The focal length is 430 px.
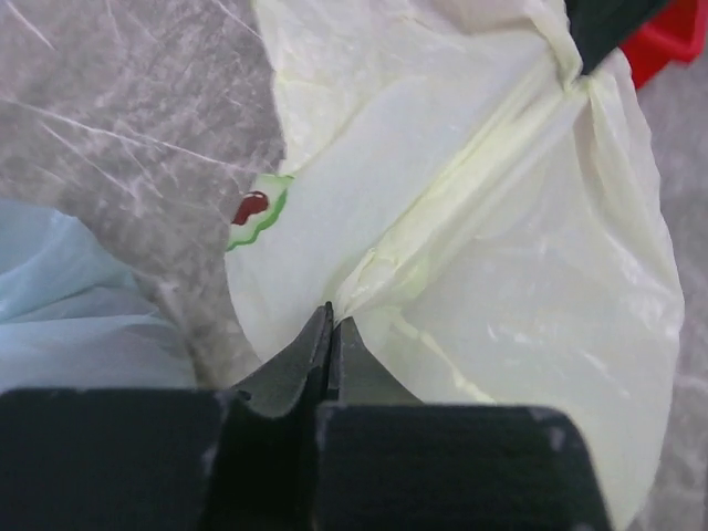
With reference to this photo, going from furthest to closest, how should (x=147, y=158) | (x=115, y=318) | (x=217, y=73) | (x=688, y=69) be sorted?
(x=688, y=69) → (x=217, y=73) → (x=147, y=158) → (x=115, y=318)

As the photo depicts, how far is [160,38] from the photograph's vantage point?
1.292 ft

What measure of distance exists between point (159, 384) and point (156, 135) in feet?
0.75

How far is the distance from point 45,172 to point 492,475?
1.292 ft

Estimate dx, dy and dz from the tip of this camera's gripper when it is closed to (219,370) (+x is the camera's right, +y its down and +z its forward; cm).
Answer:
(-8.6, 5.3, 15.0)

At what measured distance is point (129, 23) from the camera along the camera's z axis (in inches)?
15.46

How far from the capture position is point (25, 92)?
34.8 centimetres

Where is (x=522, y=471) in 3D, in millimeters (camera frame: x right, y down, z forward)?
(12, 14, 30)

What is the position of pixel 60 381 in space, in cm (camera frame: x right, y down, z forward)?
(-12.5, 4.8, 18.3)

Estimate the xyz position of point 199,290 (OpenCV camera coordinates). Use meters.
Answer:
(-0.112, 0.016, 0.317)

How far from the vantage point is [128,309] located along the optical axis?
23.7 cm

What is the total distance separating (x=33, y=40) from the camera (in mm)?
367

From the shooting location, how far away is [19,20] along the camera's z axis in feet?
1.22

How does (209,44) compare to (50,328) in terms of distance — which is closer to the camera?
(50,328)

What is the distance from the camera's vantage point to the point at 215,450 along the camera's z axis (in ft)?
0.12

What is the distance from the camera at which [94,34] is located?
38.1cm

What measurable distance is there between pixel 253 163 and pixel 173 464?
1.169 ft

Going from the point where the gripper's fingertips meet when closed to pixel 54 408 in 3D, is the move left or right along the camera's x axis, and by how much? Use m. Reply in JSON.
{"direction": "left", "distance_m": 0.017}

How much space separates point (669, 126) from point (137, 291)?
56.7cm

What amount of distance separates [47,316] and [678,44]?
55.5 cm

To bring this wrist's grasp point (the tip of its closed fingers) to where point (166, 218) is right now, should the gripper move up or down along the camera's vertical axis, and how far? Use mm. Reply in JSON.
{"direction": "up", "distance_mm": 56}

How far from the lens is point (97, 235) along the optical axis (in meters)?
0.32

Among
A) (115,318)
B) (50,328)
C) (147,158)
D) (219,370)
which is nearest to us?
(50,328)

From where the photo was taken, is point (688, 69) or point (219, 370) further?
point (688, 69)

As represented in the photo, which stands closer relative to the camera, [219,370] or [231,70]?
[219,370]

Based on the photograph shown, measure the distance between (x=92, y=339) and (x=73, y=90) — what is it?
25.9 centimetres

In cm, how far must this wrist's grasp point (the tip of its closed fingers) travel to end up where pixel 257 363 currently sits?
17.6
